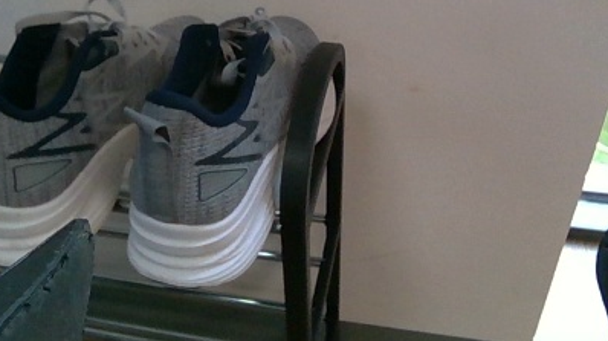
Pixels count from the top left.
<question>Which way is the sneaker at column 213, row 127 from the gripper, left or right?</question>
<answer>Confirmed: left.</answer>
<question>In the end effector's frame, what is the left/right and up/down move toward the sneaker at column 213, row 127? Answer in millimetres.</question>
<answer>It's 54 millimetres left and 107 millimetres down.</answer>
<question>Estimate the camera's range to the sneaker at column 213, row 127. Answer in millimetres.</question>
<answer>Estimated at 332 millimetres.</answer>
